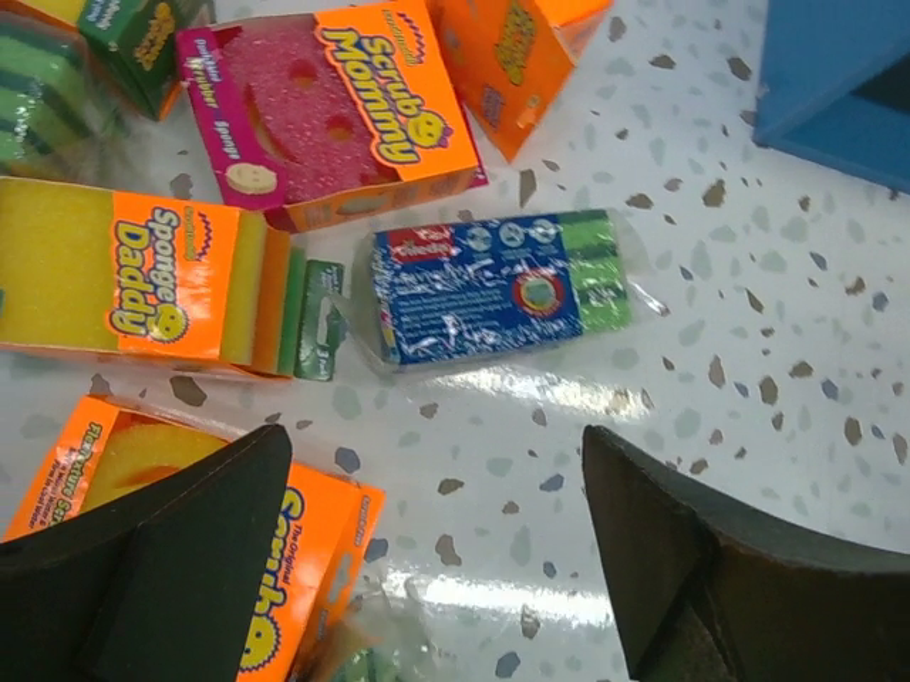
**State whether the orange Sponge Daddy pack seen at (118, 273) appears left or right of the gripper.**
left

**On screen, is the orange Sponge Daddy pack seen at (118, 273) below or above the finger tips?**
above

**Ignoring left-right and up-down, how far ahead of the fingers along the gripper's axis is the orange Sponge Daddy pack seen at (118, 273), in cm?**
9.7 cm

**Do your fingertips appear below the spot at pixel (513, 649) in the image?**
no

